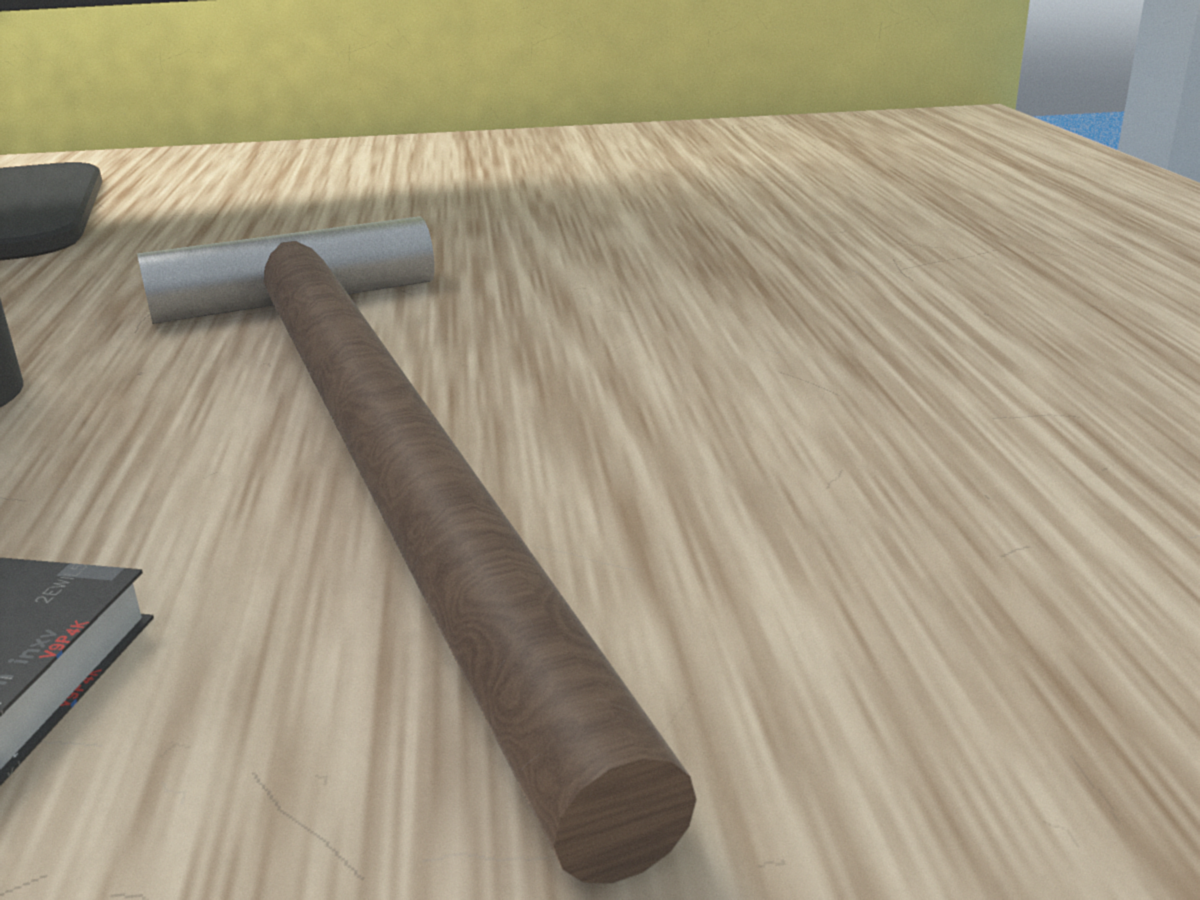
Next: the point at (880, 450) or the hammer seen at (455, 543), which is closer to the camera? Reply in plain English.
Of the point at (880, 450) and the hammer seen at (455, 543), the lower depth value goes to the hammer seen at (455, 543).

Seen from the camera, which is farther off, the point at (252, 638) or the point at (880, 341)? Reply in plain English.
When the point at (252, 638) and the point at (880, 341) are compared by camera distance, the farther is the point at (880, 341).

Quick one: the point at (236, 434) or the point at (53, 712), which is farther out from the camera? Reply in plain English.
Between the point at (53, 712) and the point at (236, 434), the more distant from the lens is the point at (236, 434).

